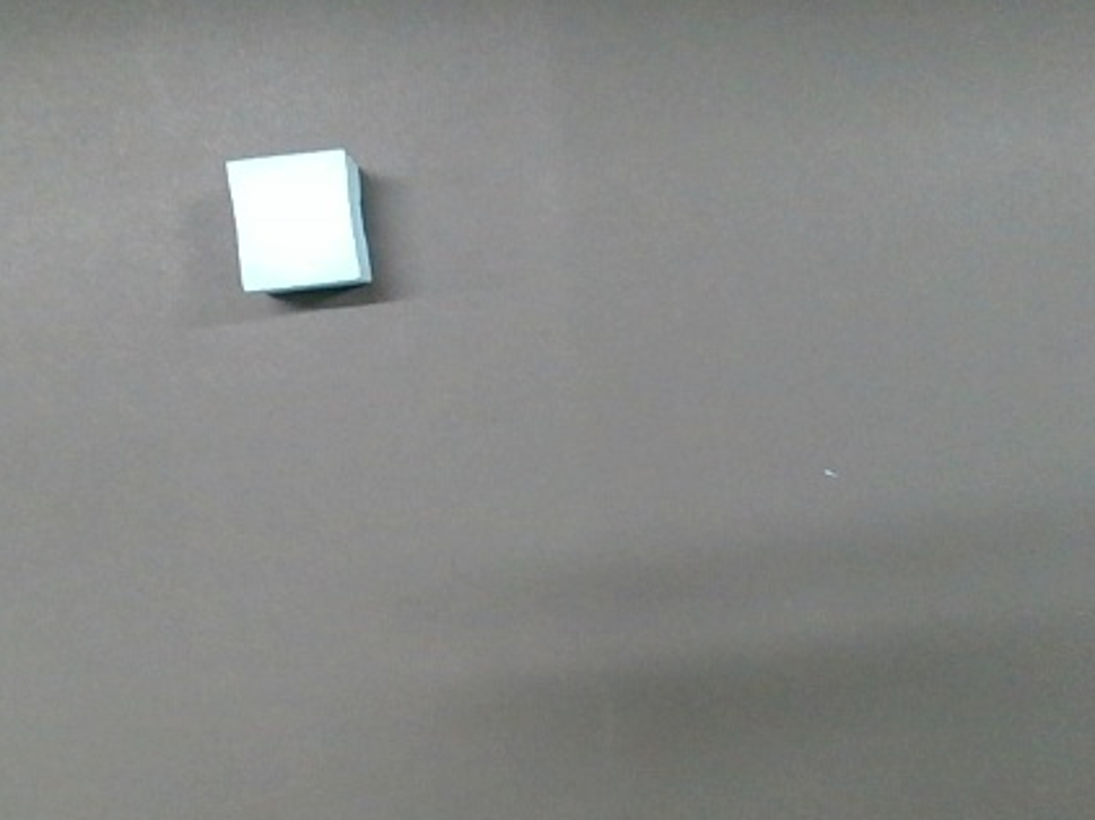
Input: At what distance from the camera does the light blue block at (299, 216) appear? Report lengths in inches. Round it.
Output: The depth is 19 in.
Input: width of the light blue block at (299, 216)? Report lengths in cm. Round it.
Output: Probably around 6 cm.
